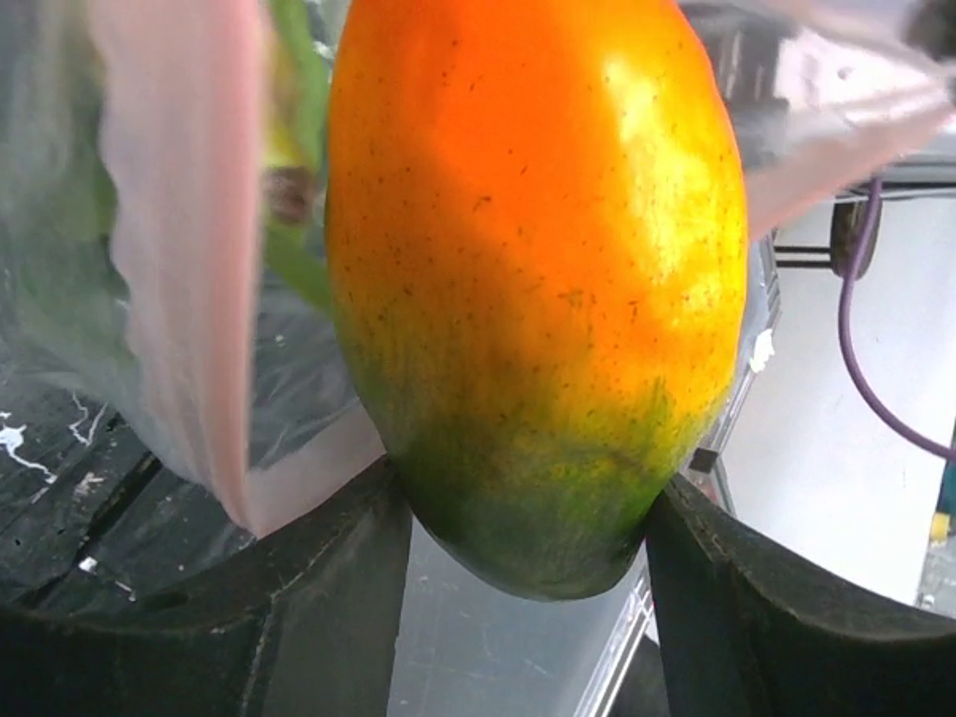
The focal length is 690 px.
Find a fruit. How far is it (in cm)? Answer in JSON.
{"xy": [538, 213], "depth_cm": 8.2}
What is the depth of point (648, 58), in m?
0.08
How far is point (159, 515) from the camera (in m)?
0.29
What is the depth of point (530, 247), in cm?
8.4
